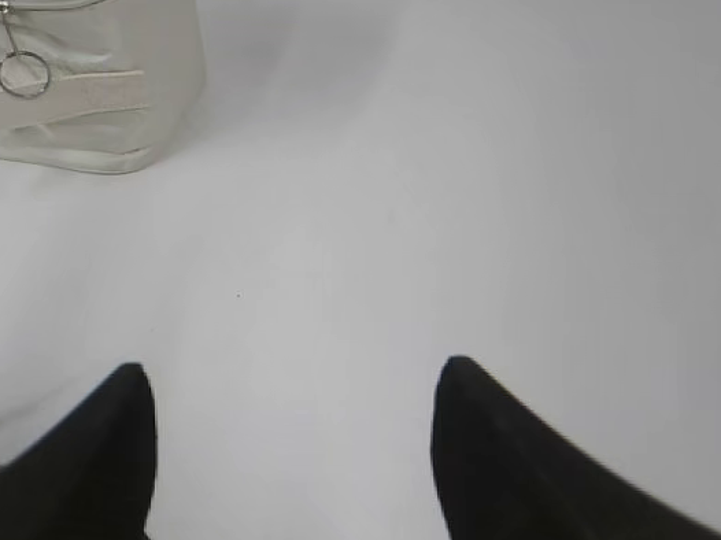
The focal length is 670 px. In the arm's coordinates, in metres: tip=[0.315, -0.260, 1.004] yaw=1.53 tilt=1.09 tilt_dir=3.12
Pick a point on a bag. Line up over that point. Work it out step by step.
Bag: at (73, 70)
Where the gripper would land: below the picture
Offset right in the picture ≈ -0.137 m
Offset up in the picture ≈ 0.309 m
Picture right, in the arm's axes = (cos(yaw), sin(yaw)) = (cos(1.53), sin(1.53)) = (0.041, 0.999)
Picture up, in the arm's axes = (-sin(yaw), cos(yaw)) = (-0.999, 0.041)
Move = offset right * picture right + offset up * picture up = -0.137 * (0.041, 0.999) + 0.309 * (-0.999, 0.041) = (-0.314, -0.124) m
New position = tip + move = (0.315, -0.260) + (-0.314, -0.124) = (0.001, -0.384) m
Length of the move = sqrt((-0.314)^2 + (-0.124)^2) = 0.338 m
Already lined up (within 0.02 m)? 0.338 >= 0.02, so no
